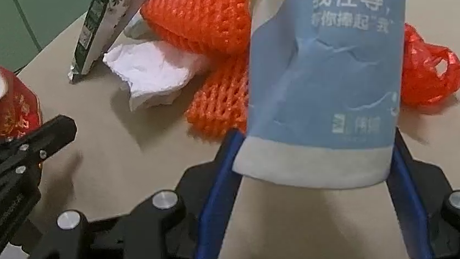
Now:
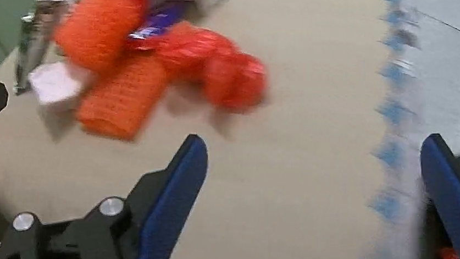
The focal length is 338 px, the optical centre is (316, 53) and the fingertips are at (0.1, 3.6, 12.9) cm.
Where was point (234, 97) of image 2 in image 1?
[431, 93]
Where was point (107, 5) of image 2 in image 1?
out of view
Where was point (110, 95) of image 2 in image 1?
[241, 87]
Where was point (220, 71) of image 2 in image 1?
[422, 60]
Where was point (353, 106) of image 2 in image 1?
out of view
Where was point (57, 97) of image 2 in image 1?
[156, 86]
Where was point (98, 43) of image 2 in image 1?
[226, 16]
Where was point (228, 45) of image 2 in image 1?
[415, 33]
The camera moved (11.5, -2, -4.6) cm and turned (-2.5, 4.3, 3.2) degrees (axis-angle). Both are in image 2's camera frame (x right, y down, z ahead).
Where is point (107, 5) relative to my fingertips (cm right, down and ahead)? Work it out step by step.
Same point in image 1: out of view, so can't triangulate
Estimated depth ≈ 24.8 cm
Right of the camera ≈ -17.9 cm
Down from the camera ≈ -4.1 cm
Offset = (right, down, depth) - fingertips = (-17.9, -4.1, 24.8) - (0.1, 3.6, 12.9) = (-18.0, -7.7, 11.9) cm
Would the fingertips close on that exact spot? no
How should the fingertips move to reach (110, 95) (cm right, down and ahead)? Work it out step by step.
Same point in image 1: (241, 87)
Lens distortion: too large to triangulate
Estimated depth ≈ 24.2 cm
Right of the camera ≈ -17.1 cm
Down from the camera ≈ 3.5 cm
Offset = (right, down, depth) - fingertips = (-17.1, 3.5, 24.2) - (0.1, 3.6, 12.9) = (-17.2, -0.1, 11.3) cm
Would the fingertips close on that exact spot? no
